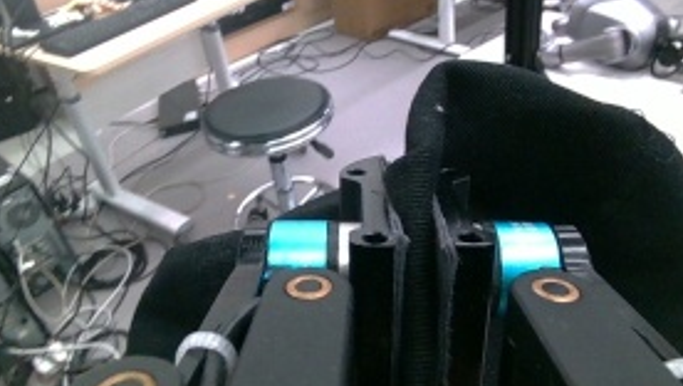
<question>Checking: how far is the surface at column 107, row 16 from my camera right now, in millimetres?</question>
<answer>1442 millimetres or so.</answer>
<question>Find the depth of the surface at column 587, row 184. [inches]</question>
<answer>4.5 inches.</answer>
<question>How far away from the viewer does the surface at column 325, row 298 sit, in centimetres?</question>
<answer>About 7.0 centimetres.</answer>
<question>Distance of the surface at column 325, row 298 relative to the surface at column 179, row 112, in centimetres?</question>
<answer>roughly 226.7 centimetres</answer>
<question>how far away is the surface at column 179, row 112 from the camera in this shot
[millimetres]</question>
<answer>I'd estimate 2209 millimetres.</answer>
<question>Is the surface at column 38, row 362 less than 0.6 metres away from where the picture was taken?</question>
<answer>No.</answer>
